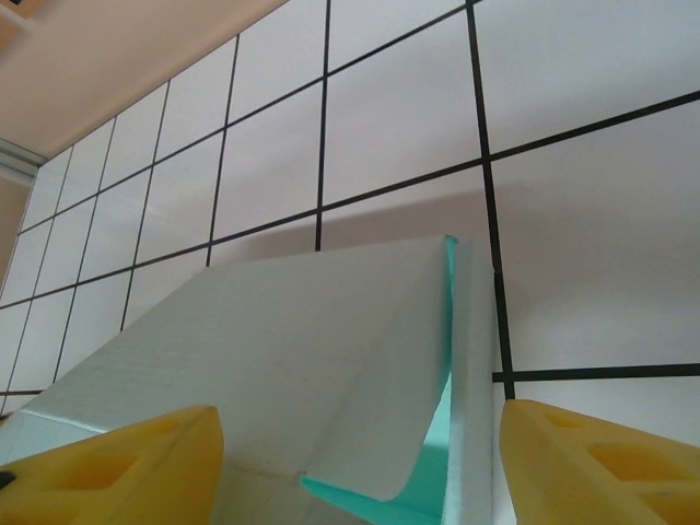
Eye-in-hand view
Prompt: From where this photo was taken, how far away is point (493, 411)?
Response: About 170 millimeters.

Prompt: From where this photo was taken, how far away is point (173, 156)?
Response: About 380 millimeters.

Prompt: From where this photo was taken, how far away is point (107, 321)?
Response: About 363 millimeters.

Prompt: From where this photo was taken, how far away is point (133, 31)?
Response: About 421 millimeters.

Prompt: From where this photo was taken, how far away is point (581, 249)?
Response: About 169 millimeters.

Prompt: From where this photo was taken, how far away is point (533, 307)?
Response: About 173 millimeters.

